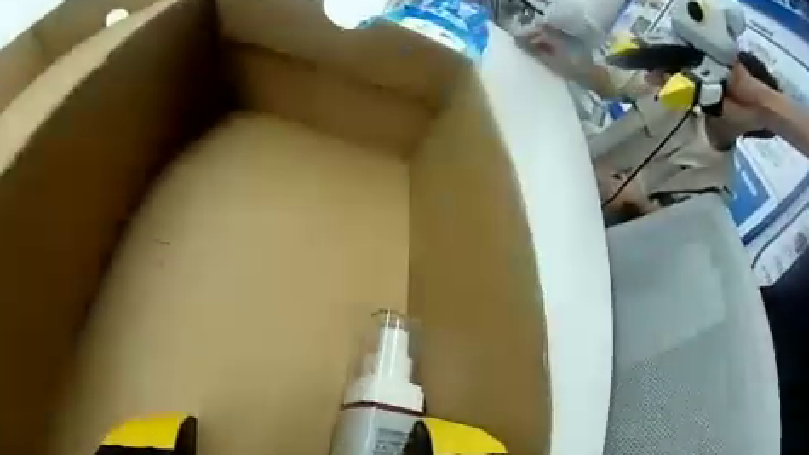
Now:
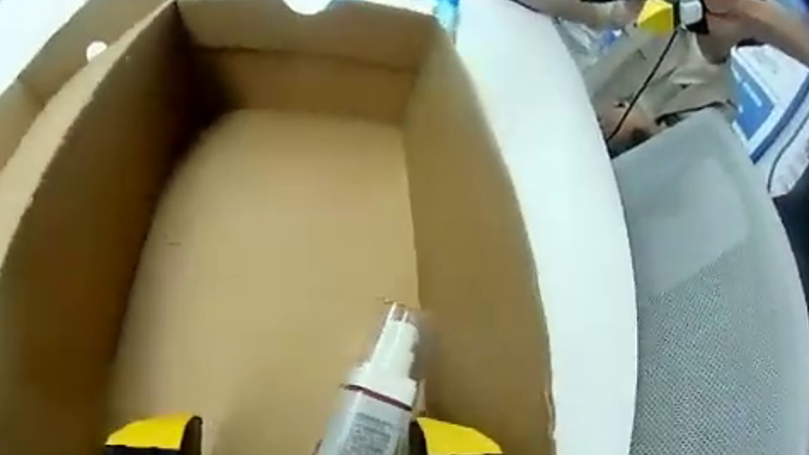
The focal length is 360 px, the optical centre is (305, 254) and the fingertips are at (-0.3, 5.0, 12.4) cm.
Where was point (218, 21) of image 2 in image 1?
[252, 14]
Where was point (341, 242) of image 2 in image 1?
[335, 265]
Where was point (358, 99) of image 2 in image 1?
[373, 124]
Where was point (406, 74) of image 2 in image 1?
[425, 107]
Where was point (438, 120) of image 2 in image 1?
[456, 155]
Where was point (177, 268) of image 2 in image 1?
[161, 262]
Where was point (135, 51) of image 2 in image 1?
[159, 26]
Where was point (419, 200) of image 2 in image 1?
[421, 231]
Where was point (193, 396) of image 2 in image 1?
[170, 393]
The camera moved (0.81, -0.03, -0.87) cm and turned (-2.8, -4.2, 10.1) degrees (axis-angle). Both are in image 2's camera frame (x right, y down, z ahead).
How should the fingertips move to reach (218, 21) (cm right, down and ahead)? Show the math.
In image 1: (252, 14)
Lens distortion: too large to triangulate
Depth by eye ≈ 16.8 cm
Right of the camera ≈ -4.9 cm
Down from the camera ≈ -13.2 cm
Offset = (right, down, depth) - fingertips = (-4.9, -13.2, 16.8) - (-0.3, 5.0, 12.4) = (-4.6, -18.2, 4.4) cm
If I closed now, would that point be between the fingertips? no
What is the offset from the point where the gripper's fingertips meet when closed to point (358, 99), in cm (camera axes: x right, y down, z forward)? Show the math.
In image 1: (373, 124)
Lens distortion: too large to triangulate
Depth by eye ≈ 21.6 cm
Right of the camera ≈ 3.4 cm
Down from the camera ≈ -10.0 cm
Offset = (right, down, depth) - fingertips = (3.4, -10.0, 21.6) - (-0.3, 5.0, 12.4) = (3.7, -15.0, 9.2) cm
If I closed now, would that point be between the fingertips? no
